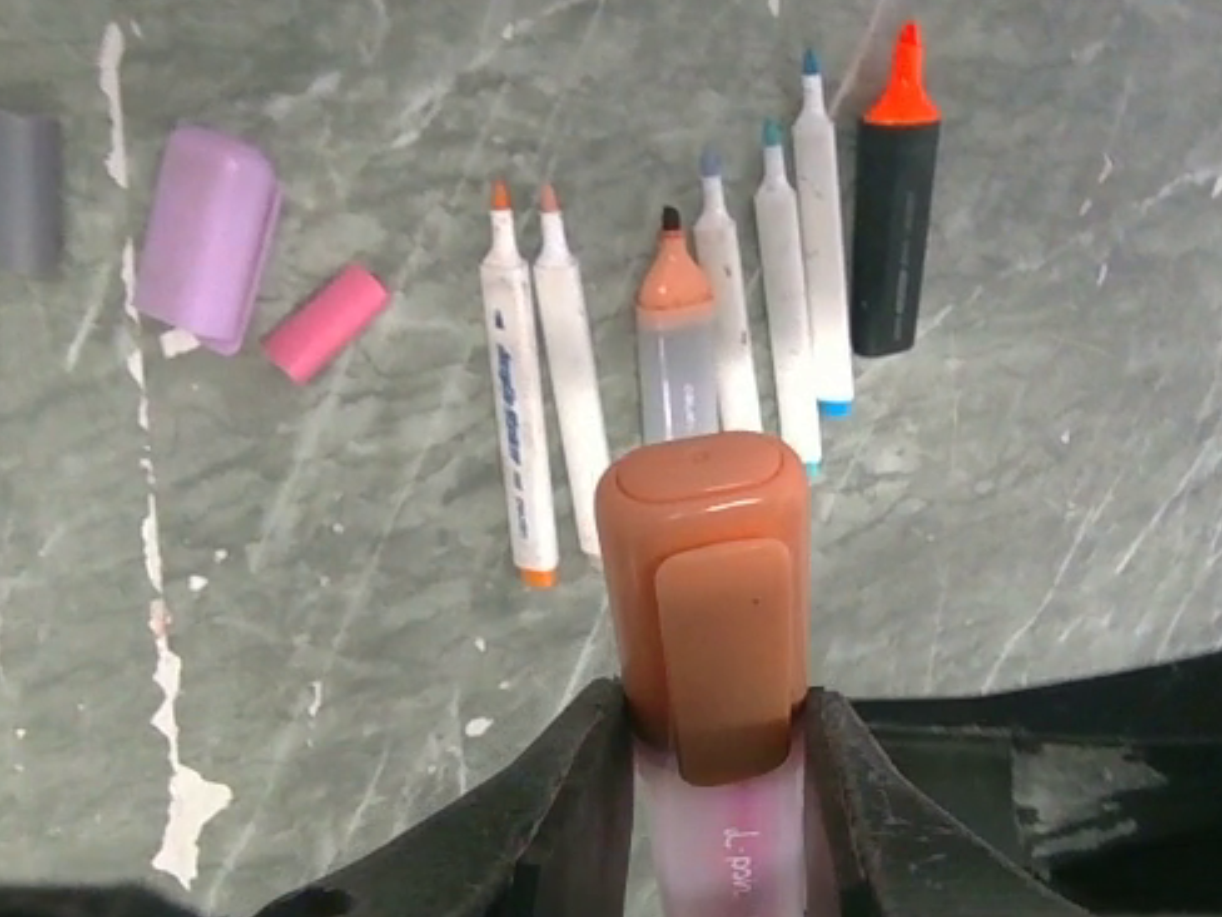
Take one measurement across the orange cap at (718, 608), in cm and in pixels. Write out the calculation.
Real size: about 2.2 cm
Edges: (615, 624), (808, 595)
Apparent size = sqrt((808 - 615)^2 + (624 - 595)^2) = 195 px
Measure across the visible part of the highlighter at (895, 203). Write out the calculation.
Real size: about 9.6 cm
Edges: (889, 355), (903, 32)
Apparent size = sqrt((903 - 889)^2 + (355 - 32)^2) = 323 px
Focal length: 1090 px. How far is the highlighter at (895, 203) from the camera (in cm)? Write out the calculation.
Distance = focal length * real size / apparent size = 1090 * 9.6 / 323 = 32.4 cm
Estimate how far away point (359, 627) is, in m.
0.297
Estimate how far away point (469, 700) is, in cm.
32.8
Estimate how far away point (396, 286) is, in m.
0.266
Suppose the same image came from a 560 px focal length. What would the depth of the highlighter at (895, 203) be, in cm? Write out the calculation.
Distance = focal length * real size / apparent size = 560 * 9.6 / 323 = 16.6 cm
